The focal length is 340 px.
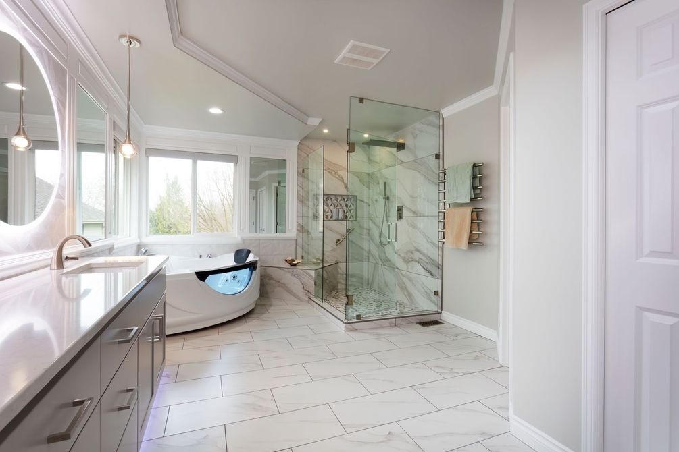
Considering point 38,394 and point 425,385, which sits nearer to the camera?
point 38,394

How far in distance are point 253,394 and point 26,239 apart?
155 centimetres

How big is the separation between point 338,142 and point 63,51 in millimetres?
3855

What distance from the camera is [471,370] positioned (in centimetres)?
261

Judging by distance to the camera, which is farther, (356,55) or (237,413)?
(356,55)

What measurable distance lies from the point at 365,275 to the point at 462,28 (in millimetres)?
2838

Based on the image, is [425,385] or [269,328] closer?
[425,385]

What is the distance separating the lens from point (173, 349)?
2969 millimetres

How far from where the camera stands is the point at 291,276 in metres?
4.88

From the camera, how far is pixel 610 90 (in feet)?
4.74

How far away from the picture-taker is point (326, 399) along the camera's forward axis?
2.17 m

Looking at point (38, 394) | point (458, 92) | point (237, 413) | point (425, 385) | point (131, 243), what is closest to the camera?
point (38, 394)

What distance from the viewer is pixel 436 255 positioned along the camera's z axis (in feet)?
13.1

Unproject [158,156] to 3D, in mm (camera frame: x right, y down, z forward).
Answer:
(-2459, -950, 4578)

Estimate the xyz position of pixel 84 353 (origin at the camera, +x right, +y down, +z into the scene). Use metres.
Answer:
(-0.64, 0.32, 0.84)

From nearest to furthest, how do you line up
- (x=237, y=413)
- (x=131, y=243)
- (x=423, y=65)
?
(x=237, y=413), (x=423, y=65), (x=131, y=243)

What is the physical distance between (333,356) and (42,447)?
2.40 m

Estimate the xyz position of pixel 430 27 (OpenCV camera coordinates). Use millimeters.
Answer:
(631, -1382, 2350)

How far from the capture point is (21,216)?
5.56 feet

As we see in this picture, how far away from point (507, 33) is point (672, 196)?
152 cm

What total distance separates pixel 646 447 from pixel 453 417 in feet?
2.89

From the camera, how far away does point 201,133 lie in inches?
188

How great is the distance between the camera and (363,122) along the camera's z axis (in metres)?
3.81
